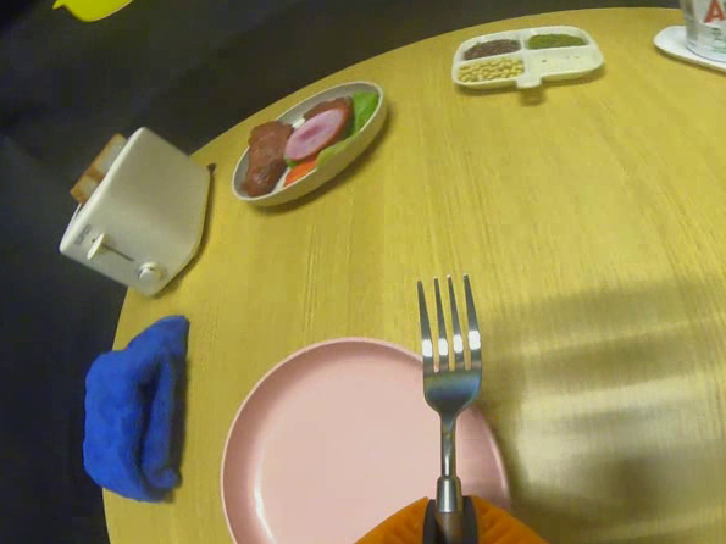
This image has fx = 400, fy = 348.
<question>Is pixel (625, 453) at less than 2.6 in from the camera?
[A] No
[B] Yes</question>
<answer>[A]</answer>
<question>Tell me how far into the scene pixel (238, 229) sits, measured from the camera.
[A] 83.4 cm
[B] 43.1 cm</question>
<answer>[B]</answer>
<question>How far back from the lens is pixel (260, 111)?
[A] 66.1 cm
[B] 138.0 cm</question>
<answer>[A]</answer>
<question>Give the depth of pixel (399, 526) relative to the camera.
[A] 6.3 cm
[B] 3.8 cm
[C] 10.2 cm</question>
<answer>[C]</answer>
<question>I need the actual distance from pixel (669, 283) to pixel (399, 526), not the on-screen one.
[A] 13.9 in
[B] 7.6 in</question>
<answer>[B]</answer>
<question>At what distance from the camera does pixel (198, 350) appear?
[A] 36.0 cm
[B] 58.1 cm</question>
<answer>[A]</answer>
